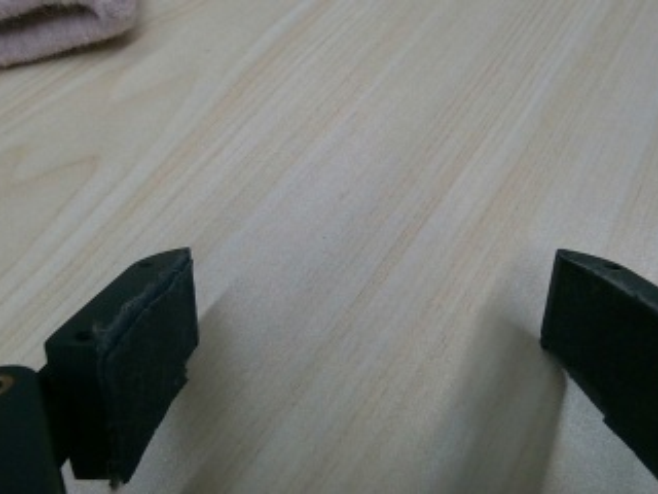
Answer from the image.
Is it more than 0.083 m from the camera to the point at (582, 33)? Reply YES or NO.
YES
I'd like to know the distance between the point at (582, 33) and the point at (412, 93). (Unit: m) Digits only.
0.069
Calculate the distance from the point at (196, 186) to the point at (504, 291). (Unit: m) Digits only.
0.086
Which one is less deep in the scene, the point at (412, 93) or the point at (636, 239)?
point at (636, 239)
